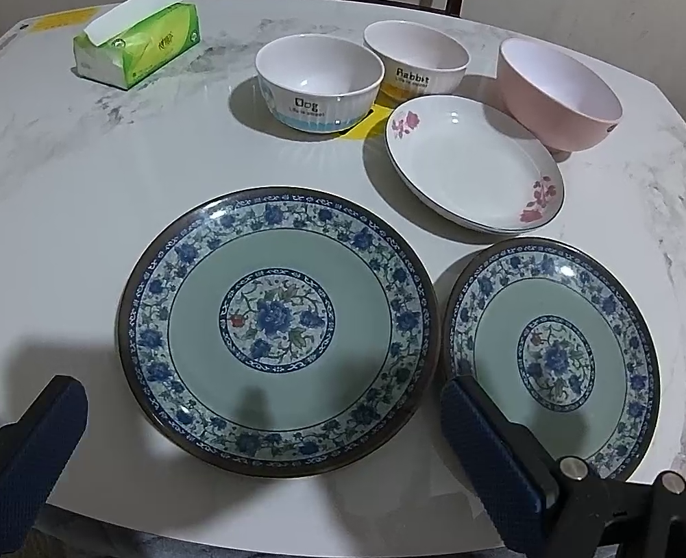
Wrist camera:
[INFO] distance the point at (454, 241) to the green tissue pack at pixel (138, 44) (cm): 38
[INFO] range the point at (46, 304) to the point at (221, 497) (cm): 18
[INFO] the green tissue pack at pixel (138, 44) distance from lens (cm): 36
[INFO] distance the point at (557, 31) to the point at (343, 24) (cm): 107
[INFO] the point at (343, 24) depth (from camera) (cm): 52
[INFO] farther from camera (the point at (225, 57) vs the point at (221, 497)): point at (225, 57)
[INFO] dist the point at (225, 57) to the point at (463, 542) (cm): 52
